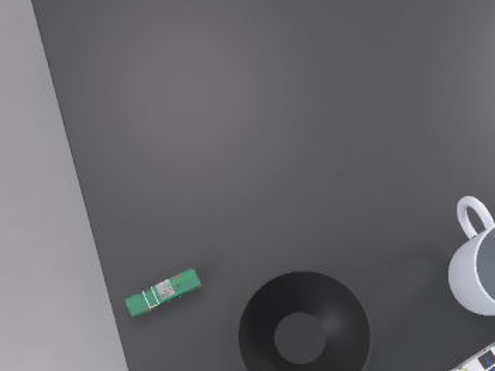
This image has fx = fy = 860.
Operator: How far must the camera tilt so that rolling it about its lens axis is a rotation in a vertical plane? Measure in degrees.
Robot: 79°
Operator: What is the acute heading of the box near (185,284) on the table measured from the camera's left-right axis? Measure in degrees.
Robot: 25°
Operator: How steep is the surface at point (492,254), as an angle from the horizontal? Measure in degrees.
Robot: 0°
